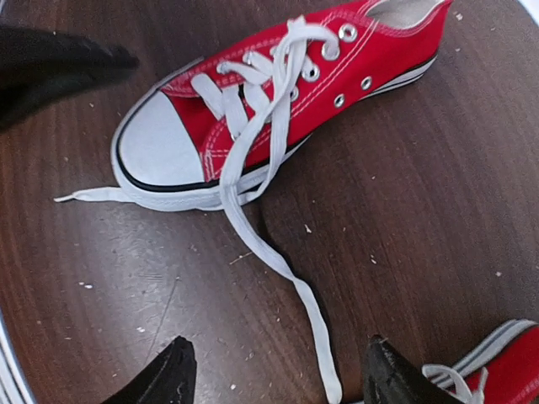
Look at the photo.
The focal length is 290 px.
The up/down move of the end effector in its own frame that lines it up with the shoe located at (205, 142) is 6 centimetres up.
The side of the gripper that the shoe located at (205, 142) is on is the left.
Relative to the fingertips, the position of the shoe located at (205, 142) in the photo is higher.
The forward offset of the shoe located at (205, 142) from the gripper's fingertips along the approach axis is 8 centimetres.
